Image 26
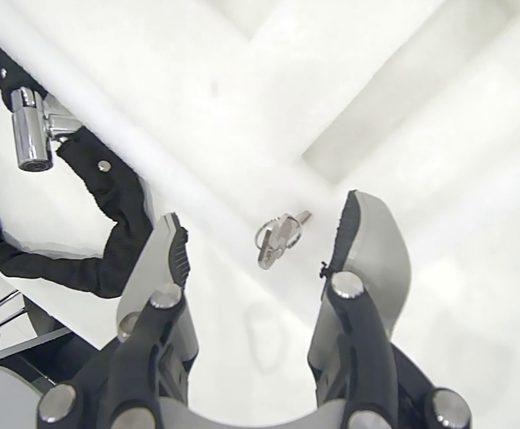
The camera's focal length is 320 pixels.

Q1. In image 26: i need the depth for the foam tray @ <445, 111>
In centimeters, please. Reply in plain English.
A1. Depth: 11.8 cm.

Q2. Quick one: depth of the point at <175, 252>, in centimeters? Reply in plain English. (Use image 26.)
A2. 11.3 cm, roughly.

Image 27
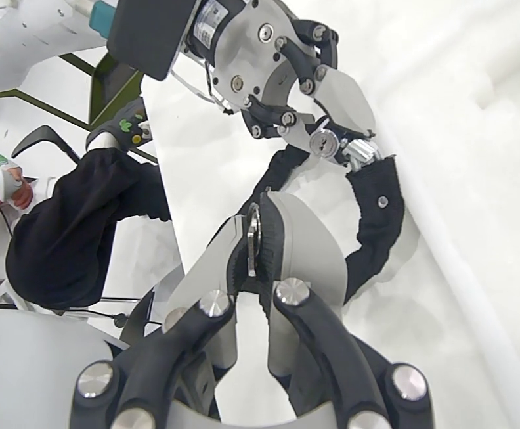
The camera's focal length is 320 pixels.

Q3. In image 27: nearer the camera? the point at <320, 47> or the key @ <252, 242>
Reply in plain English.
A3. Looks like the key @ <252, 242>.

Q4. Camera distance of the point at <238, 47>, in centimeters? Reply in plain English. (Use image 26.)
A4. I'd estimate 13.3 cm.

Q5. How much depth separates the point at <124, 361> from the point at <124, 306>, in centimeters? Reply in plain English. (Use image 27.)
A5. The point at <124, 306> is 117.3 cm farther back.

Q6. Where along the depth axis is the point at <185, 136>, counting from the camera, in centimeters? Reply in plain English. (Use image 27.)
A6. 48.8 cm from the camera.

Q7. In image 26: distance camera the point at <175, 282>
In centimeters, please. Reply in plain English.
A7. 10.2 cm.

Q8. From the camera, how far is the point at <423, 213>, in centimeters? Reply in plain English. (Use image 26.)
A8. 13.4 cm, roughly.

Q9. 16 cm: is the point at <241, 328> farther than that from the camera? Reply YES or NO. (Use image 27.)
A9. YES.

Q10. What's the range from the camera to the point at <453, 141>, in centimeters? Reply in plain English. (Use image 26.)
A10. That's 12.0 cm.

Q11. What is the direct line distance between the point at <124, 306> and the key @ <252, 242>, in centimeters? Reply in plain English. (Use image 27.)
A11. I get 130.7 cm.

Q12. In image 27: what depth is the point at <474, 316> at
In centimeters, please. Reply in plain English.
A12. The depth is 17.9 cm.

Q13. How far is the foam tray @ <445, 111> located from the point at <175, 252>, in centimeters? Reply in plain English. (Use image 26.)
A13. Looks like 11.5 cm.

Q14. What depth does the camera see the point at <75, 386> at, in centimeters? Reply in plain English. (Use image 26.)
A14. Around 7.1 cm.

